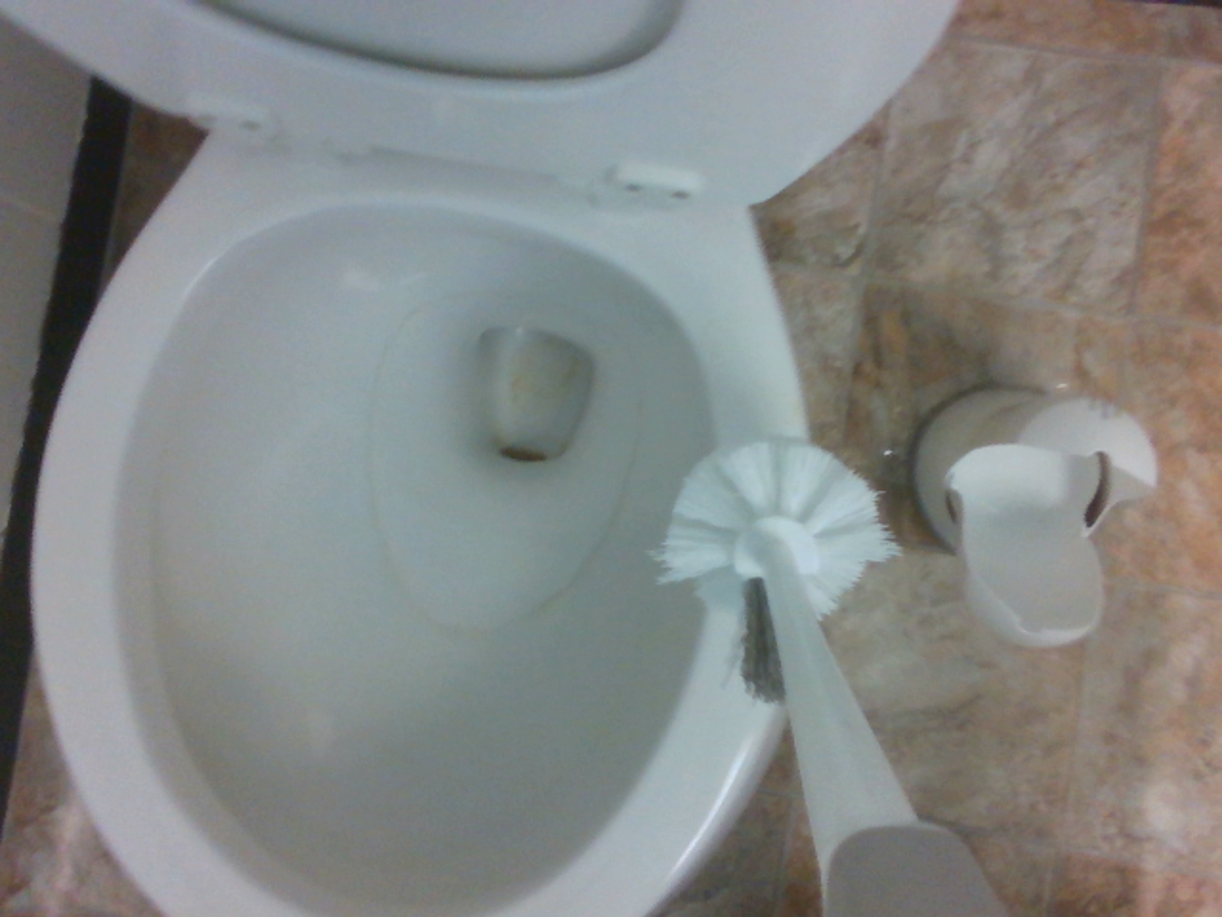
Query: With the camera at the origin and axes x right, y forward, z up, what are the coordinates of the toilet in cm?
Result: (-12.3, 70.5, 5.4)
